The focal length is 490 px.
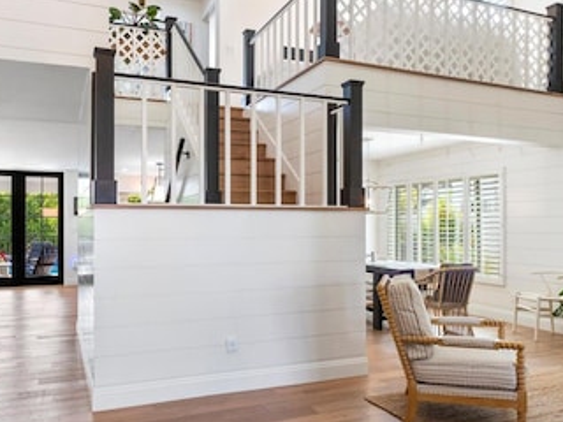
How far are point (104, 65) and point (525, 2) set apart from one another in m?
5.85

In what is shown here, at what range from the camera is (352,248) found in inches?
164

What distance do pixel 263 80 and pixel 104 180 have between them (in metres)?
3.64

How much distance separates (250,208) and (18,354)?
2961 millimetres

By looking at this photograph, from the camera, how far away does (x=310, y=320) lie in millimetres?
4002

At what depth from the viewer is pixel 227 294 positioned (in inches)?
145

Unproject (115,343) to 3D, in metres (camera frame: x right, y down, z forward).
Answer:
(-1.17, 0.93, 3.30)

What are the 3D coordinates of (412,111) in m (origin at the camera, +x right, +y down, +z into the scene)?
(1.34, -1.03, 5.28)

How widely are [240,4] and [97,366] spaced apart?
6377mm

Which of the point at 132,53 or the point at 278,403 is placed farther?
the point at 132,53

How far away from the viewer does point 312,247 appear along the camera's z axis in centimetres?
401

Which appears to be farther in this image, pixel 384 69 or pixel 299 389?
pixel 384 69

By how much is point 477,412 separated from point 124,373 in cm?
247

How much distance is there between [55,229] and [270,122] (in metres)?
6.85

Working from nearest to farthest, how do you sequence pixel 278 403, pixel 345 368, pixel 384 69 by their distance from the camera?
pixel 278 403
pixel 345 368
pixel 384 69

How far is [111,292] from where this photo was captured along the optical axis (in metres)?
3.29

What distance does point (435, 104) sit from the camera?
5391 mm

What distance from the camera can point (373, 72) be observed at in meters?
5.12

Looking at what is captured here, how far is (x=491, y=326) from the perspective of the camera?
355 centimetres

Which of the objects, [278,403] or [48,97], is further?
[48,97]

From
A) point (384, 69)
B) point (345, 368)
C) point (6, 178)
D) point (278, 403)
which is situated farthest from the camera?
point (6, 178)

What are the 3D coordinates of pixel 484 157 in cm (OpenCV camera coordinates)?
(283, -74, 719)

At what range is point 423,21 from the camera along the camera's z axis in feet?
18.1
